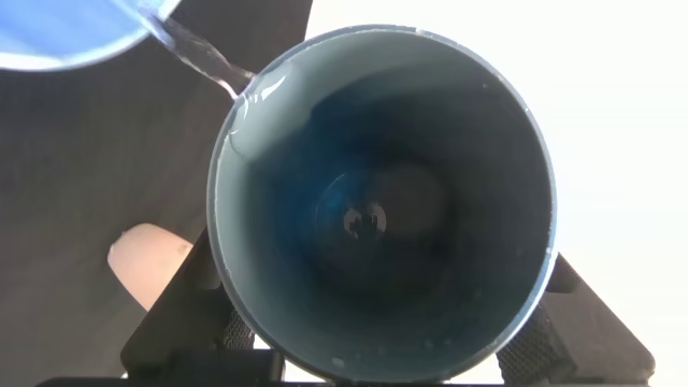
The beige cup at (151, 263) is at a depth of 33 cm.
The counter at (97, 161) lies at roughly 25 cm from the camera.
Along the camera's viewing axis, point (29, 212) is 22 cm out.
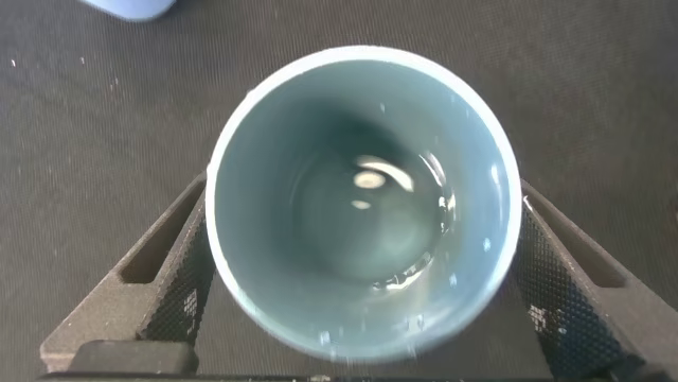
Point (55, 115) is at a depth of 20 cm.
Point (21, 281) lies at roughly 19 cm from the camera.
Along the camera's viewing axis, point (614, 298) is 8 cm out.
